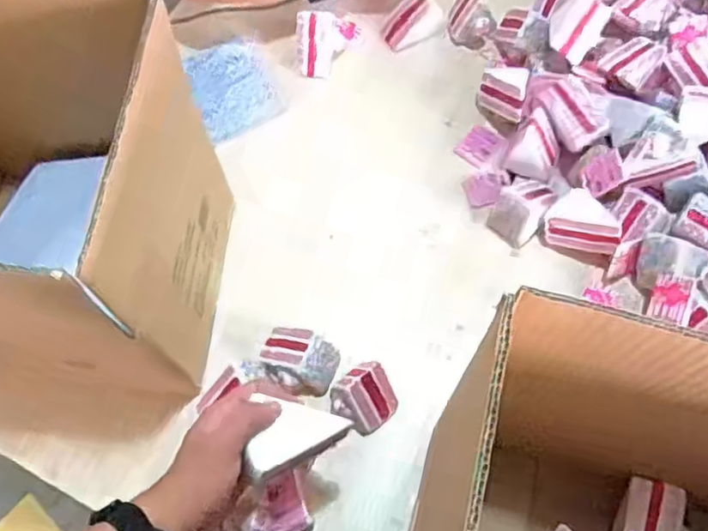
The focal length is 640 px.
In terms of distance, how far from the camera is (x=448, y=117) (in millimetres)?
939

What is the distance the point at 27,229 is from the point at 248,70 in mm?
375

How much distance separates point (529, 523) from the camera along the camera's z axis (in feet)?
2.227

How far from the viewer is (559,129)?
0.815 m

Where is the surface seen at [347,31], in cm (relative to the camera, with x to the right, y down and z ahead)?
(-0.9, -34.9, 94.4)

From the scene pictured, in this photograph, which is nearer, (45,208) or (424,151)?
(45,208)

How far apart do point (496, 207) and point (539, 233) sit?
70 mm

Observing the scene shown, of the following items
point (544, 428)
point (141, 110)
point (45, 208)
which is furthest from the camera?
point (45, 208)

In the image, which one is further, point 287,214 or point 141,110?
point 287,214

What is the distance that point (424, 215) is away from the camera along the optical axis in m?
0.962

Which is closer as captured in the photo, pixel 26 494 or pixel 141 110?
pixel 141 110

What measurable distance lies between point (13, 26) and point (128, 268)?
406 millimetres

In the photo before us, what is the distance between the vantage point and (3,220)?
73.3 centimetres

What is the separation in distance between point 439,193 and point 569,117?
22.2 cm

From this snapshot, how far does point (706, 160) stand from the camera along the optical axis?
789mm

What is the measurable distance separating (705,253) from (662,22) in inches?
13.62

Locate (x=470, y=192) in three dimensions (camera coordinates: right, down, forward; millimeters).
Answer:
(158, -99, 864)

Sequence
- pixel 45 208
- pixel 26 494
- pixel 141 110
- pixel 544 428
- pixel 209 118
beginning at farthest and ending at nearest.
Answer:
1. pixel 26 494
2. pixel 209 118
3. pixel 45 208
4. pixel 544 428
5. pixel 141 110

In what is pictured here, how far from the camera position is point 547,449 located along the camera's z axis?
68.3cm

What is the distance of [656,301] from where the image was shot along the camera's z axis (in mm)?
747

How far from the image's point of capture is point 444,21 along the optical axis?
3.045ft

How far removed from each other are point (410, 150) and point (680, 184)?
364 mm

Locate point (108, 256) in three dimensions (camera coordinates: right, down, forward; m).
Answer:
(-0.182, -0.006, 0.474)
